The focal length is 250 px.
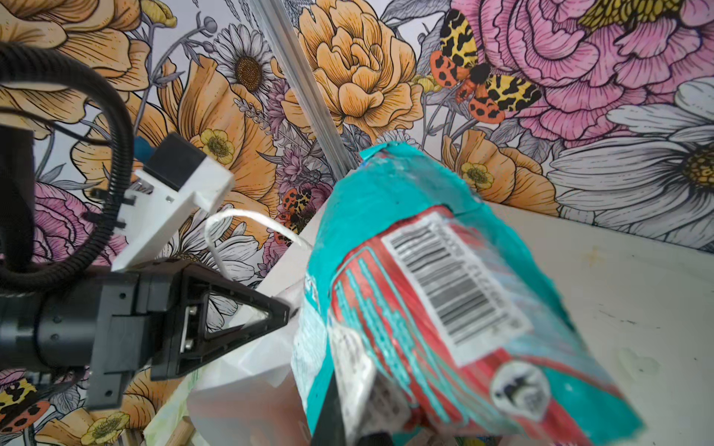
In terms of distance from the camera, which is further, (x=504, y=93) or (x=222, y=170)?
(x=504, y=93)

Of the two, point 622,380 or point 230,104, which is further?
point 230,104

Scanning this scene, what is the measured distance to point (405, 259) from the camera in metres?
0.070

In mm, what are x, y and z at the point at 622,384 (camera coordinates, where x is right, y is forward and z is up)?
(313, 285, -157)

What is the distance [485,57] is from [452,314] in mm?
385

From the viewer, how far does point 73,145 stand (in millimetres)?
341

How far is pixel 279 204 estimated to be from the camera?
0.612 meters

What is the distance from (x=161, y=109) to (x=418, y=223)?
0.489 meters

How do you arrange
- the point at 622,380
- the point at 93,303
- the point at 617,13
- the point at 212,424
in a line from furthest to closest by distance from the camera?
the point at 622,380, the point at 617,13, the point at 212,424, the point at 93,303

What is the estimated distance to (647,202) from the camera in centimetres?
33.3

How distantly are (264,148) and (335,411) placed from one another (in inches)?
21.76

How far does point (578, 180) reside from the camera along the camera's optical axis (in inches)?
14.41

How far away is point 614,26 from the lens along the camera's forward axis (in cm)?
24.3

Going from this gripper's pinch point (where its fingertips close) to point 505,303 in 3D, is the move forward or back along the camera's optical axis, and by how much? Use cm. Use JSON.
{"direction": "back", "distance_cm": 3.4}

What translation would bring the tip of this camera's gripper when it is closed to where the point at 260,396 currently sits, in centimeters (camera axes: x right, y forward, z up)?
(-7.3, 11.3, -7.3)

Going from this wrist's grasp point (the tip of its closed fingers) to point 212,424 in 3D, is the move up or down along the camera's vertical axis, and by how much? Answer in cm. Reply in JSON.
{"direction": "down", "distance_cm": 7.1}

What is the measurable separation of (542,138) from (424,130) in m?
0.186

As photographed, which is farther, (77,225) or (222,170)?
(77,225)

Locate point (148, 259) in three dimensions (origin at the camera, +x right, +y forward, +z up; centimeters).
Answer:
(-13.1, 16.2, -1.4)

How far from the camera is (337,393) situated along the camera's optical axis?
7.2 cm

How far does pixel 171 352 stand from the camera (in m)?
0.155

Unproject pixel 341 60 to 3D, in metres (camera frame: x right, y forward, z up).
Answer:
(-0.016, 0.465, 0.307)

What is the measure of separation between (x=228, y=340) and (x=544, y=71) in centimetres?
42.5

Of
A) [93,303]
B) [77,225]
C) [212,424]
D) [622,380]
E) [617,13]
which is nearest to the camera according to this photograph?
[93,303]

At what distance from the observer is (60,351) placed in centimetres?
13.2

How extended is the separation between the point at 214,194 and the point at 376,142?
1.545ft

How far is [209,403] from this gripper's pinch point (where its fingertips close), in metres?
0.145
